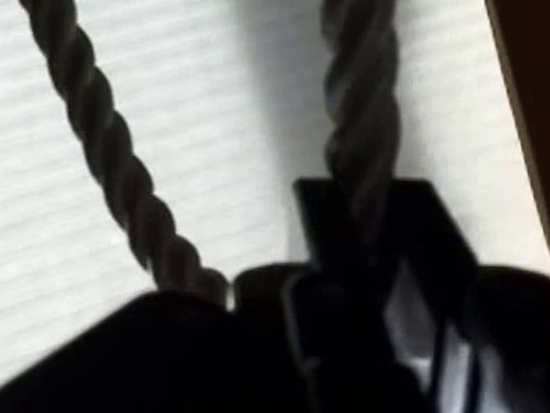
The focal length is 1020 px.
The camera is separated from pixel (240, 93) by 105.1 centimetres.
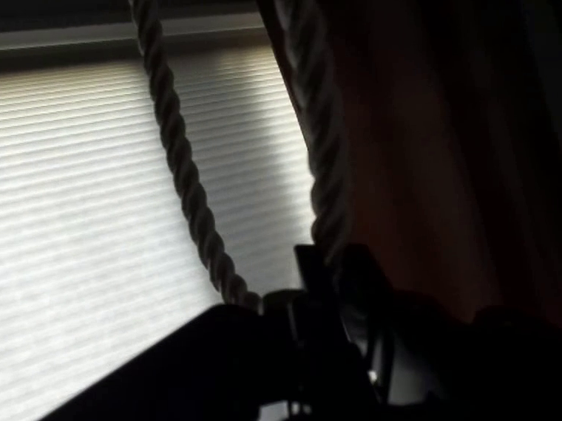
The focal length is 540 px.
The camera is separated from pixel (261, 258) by 99.7 centimetres.
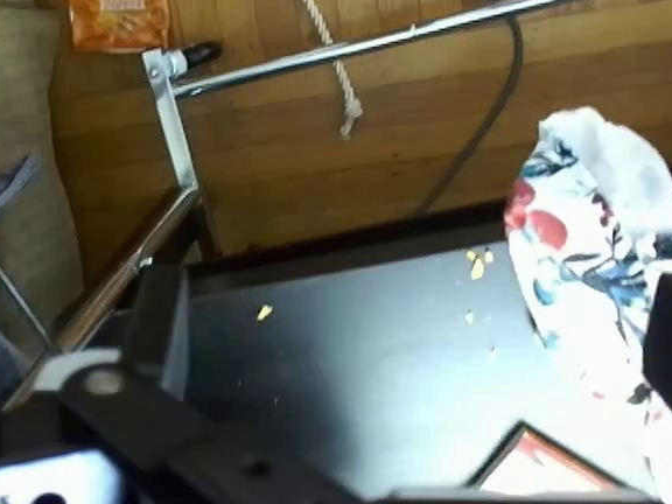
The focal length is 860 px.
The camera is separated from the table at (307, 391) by 78.2 centimetres.
